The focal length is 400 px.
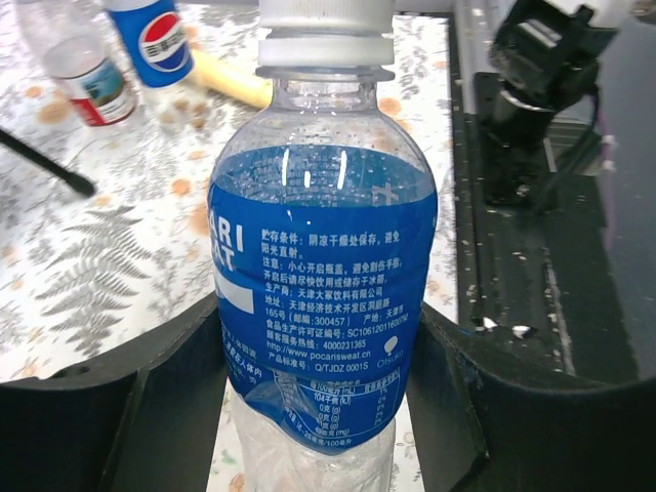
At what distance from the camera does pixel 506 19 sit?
1.119 feet

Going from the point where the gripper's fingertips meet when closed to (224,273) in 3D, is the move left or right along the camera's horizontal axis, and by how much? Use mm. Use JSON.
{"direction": "left", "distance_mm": 22}

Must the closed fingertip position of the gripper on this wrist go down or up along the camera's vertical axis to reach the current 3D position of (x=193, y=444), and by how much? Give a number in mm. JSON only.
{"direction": "down", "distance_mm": 31}

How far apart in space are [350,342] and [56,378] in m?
0.059

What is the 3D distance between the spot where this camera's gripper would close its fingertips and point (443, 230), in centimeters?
26.9

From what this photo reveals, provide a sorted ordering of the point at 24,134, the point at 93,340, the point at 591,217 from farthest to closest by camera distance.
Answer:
the point at 24,134
the point at 591,217
the point at 93,340

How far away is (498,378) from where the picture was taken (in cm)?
7.1

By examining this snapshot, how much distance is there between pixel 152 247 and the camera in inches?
15.04

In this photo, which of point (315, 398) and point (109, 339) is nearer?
point (315, 398)

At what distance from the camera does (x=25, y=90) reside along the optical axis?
1.638ft

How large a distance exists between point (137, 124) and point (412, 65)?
34.5cm

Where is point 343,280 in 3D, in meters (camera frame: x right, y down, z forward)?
(0.005, 0.007, 0.087)

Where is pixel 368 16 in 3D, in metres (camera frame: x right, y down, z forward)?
(0.010, -0.047, 0.081)

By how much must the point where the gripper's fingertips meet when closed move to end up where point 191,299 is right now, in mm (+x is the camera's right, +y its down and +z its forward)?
(-112, 26, 206)

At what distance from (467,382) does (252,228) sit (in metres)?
0.054

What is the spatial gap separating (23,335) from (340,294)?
0.367m

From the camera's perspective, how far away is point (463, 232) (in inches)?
15.30

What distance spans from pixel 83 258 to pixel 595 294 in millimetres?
469

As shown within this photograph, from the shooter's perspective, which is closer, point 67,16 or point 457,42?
point 67,16

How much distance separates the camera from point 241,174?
8.9cm

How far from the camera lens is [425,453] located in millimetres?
110

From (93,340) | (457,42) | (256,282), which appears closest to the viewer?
(256,282)

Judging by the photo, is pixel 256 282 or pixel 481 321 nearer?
pixel 256 282

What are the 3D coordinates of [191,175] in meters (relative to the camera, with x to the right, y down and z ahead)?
(-0.137, -0.079, 0.426)

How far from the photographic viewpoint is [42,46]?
13.97 inches

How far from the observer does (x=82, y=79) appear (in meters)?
0.381

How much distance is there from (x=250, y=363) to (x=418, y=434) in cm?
5.4
